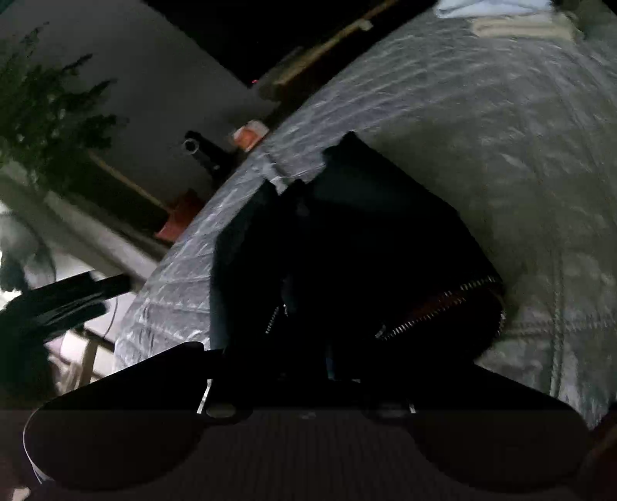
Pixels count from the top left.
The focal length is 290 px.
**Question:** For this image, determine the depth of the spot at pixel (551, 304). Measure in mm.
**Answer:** 86

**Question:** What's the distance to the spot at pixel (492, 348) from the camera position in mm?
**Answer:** 97

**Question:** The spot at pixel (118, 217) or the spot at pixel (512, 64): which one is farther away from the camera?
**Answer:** spot at pixel (118, 217)

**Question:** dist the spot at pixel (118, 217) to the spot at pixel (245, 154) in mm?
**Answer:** 617

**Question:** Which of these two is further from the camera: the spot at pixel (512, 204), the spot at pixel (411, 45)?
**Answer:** spot at pixel (411, 45)

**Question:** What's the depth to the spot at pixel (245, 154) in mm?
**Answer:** 962

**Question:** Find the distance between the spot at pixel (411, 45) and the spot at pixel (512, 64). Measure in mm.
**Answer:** 180

